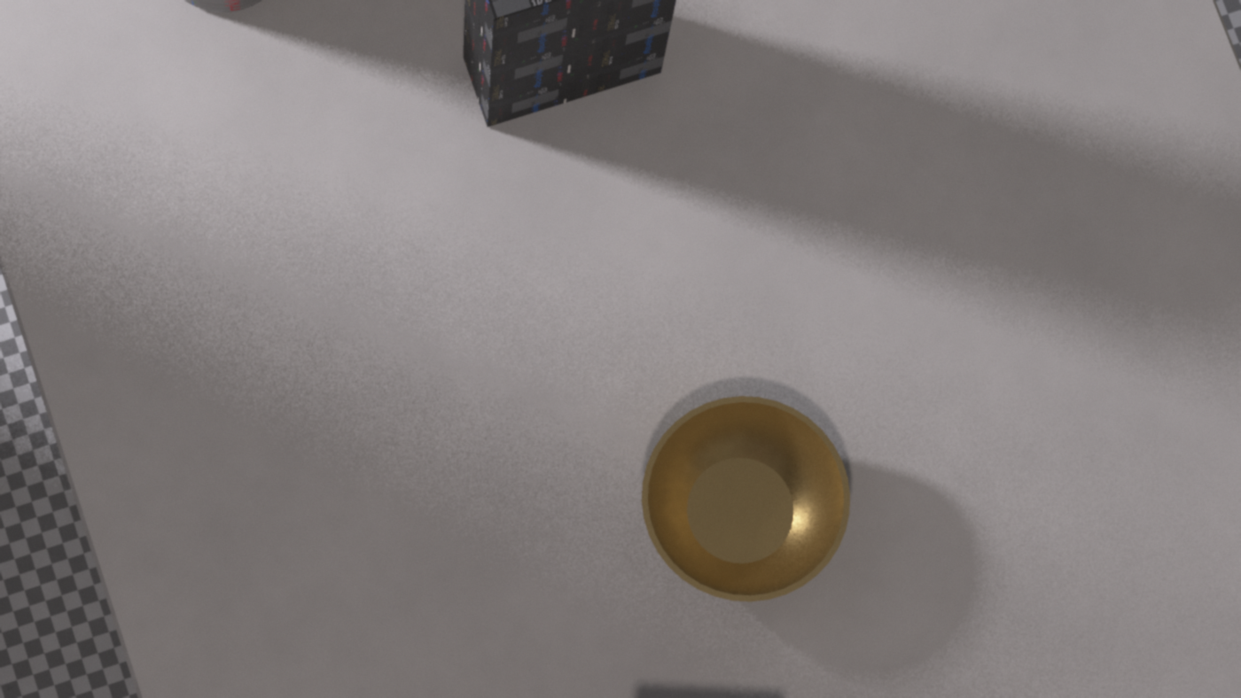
The vector from the bowl at pixel (745, 499) to point (654, 3) has a length of 0.25 m.
The distance between the lens and the bowl at pixel (745, 499) is 1.76 m.
The image puts point (1151, 485) at a depth of 1.78 m.
Point (1062, 328) has a depth from the camera of 1.79 m.
A string stretched from point (531, 182) to point (1062, 328) would measure 0.27 m.
